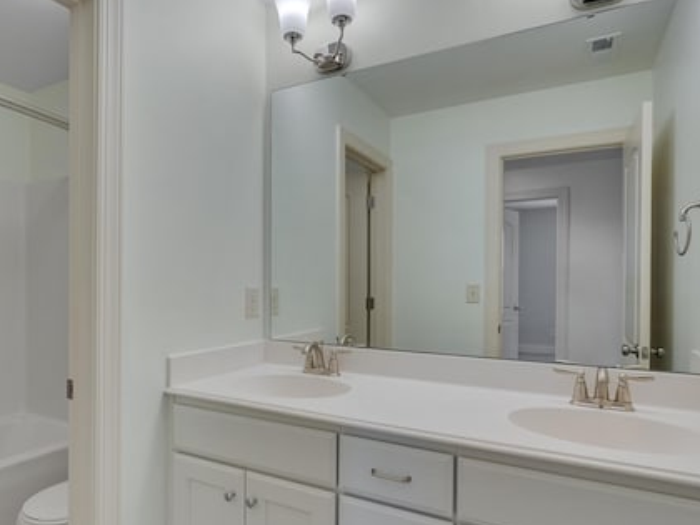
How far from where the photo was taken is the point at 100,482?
118 cm

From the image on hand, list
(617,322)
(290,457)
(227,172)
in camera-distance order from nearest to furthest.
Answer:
(290,457) → (617,322) → (227,172)

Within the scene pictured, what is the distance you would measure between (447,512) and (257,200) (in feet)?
4.47

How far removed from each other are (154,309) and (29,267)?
1820mm

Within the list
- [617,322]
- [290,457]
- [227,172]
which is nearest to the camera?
[290,457]

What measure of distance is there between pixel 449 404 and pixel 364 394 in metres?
0.27

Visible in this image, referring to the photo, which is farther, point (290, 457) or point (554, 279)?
point (554, 279)

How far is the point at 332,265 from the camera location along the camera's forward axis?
1890 mm

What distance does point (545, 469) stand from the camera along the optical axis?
0.95 m

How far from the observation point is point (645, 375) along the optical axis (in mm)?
1363

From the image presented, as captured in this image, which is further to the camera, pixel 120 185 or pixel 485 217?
pixel 485 217

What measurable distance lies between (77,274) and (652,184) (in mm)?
1695

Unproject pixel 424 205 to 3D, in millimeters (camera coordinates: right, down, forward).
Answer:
(273, -211, 1779)

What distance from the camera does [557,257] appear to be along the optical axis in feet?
5.22

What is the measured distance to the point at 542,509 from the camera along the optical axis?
95 centimetres

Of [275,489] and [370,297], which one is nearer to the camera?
[275,489]

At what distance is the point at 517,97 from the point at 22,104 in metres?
2.13

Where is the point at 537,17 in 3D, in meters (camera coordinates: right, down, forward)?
(0.59, -0.79, 1.58)

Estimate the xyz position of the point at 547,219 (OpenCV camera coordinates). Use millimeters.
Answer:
(655, -140, 1608)

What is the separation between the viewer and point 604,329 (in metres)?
1.48

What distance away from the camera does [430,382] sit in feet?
5.27

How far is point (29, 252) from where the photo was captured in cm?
259

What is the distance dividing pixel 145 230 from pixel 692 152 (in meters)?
1.60
